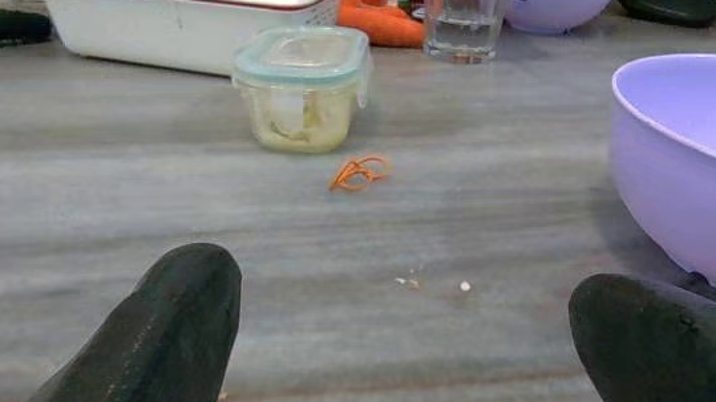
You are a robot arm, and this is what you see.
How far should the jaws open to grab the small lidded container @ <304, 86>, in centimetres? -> ~6.6 centimetres
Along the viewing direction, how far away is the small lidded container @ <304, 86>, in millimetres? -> ~261 millimetres
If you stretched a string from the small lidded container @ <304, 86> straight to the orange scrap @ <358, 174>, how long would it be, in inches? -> ~2.0 inches
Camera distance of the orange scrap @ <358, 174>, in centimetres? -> ~27.5 centimetres
